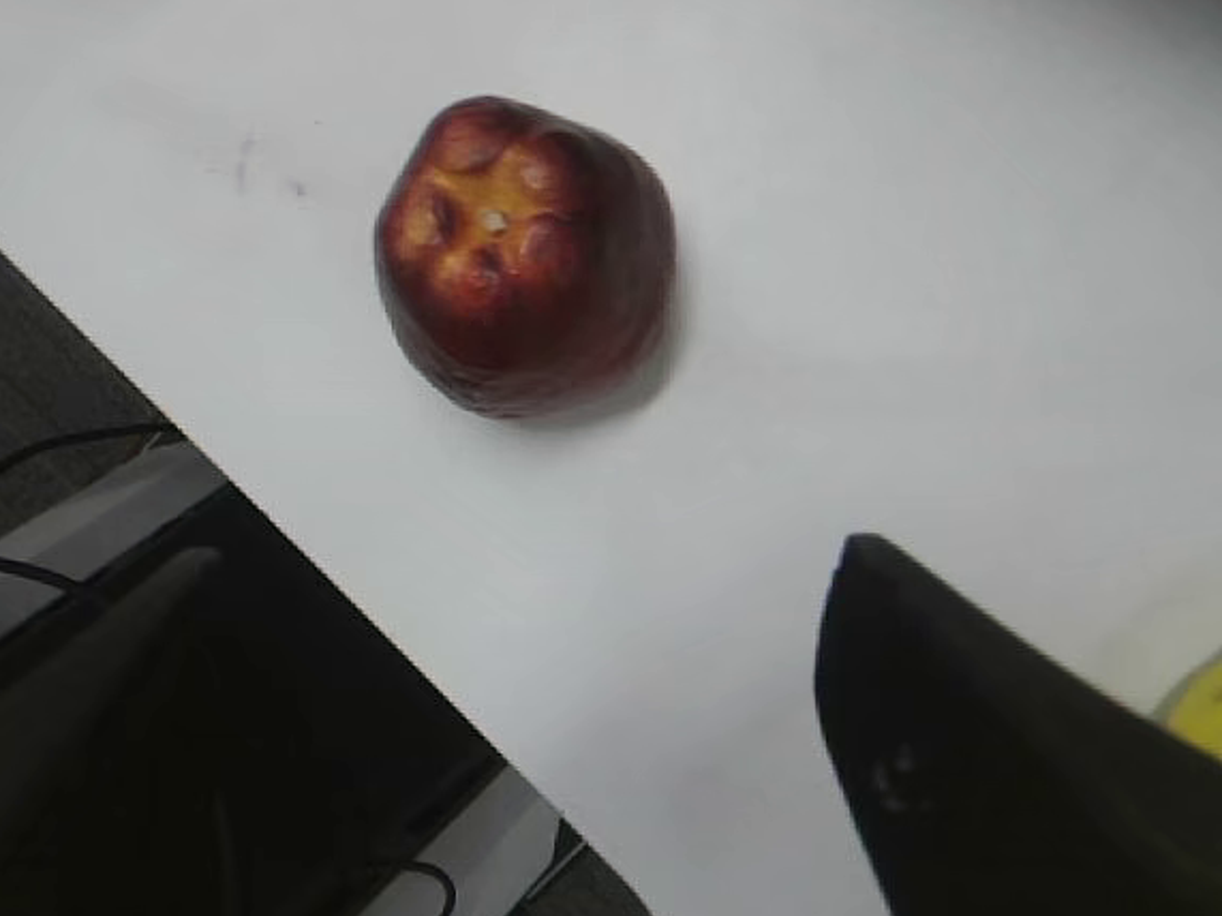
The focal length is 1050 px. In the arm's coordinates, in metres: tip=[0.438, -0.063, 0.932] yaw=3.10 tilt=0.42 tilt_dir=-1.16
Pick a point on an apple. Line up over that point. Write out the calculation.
Apple: pixel (525, 230)
Where the gripper would land: (632, 477)
Offset right in the image ≈ -0.015 m
Offset up in the image ≈ 0.055 m
Image right, in the arm's axes = (cos(yaw), sin(yaw)) = (cos(3.10), sin(3.10)) = (-0.999, 0.042)
Image up, in the arm's axes = (-sin(yaw), cos(yaw)) = (-0.042, -0.999)
Move = offset right × image right + offset up × image up = -0.015 × (-0.999, 0.042) + 0.055 × (-0.042, -0.999) = (0.013, -0.056) m
Target = tip + move = (0.438, -0.063) + (0.013, -0.056) = (0.451, -0.119) m
Distance to move = √(0.013² + (-0.056)²) = 0.057 m
Lined up already (within 0.02 m)? 0.057 ≥ 0.02, so no
